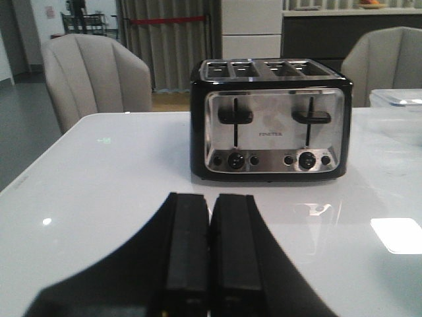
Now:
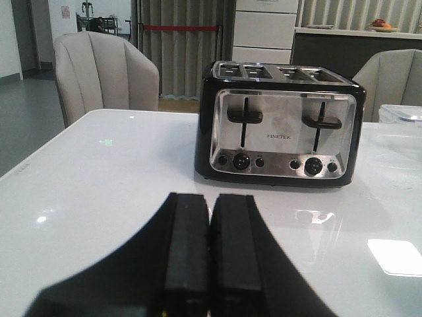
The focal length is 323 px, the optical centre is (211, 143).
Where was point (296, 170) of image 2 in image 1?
[290, 166]
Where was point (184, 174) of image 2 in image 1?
[181, 175]
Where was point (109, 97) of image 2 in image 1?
[101, 99]
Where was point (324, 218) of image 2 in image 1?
[321, 210]
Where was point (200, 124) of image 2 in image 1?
[193, 126]
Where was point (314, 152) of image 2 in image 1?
[307, 146]
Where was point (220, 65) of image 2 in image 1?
[208, 64]
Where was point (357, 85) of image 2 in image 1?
[344, 77]
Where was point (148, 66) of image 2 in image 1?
[137, 65]
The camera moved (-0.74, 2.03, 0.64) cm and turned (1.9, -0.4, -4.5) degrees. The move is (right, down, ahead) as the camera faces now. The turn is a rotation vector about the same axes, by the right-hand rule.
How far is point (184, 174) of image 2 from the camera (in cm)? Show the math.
Match in image 1: (181, 175)
Lens distortion: small
Corrected for the turn = (181, 175) rotated by (-1.9, 0.4, 4.5) degrees = (180, 183)
Disparity in y = 183 - 174 = 9 px, too small to triangulate
Depth ≈ 57.3 cm
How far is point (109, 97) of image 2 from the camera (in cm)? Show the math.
Match in image 1: (101, 99)
Lens distortion: small
Corrected for the turn = (101, 99) rotated by (-1.9, 0.4, 4.5) degrees = (107, 102)
Disparity in y = 102 - 97 = 5 px, too small to triangulate
Depth ≈ 156.5 cm
